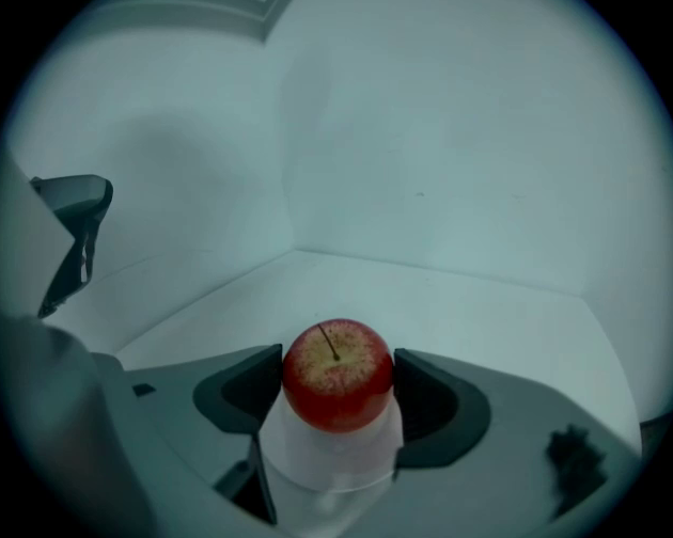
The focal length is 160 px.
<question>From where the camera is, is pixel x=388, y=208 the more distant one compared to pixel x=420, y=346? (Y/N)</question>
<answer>Y</answer>
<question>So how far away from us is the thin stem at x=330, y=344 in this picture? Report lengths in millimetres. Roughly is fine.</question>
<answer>It's roughly 81 millimetres from the lens.</answer>
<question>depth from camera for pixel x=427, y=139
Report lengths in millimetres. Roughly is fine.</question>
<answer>Approximately 213 millimetres.</answer>
